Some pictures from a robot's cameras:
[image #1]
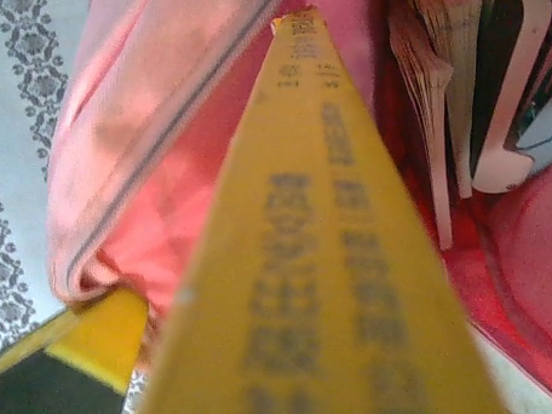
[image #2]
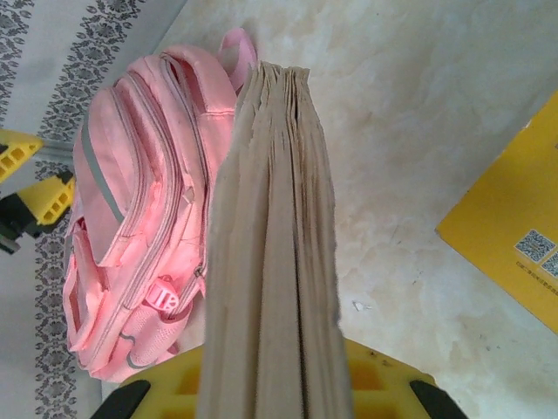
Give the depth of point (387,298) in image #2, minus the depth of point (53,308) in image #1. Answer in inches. -17 inches
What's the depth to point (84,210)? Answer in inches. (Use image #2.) 17 inches
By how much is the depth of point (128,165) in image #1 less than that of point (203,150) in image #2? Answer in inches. 8 inches
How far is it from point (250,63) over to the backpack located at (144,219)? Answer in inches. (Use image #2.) 8 inches
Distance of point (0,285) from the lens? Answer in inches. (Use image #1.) 27 inches
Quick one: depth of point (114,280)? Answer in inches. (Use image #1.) 8 inches
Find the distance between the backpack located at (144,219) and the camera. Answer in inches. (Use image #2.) 14 inches
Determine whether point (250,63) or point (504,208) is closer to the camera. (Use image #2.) Point (504,208)
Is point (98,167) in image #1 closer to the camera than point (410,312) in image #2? Yes
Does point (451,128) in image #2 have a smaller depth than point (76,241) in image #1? No
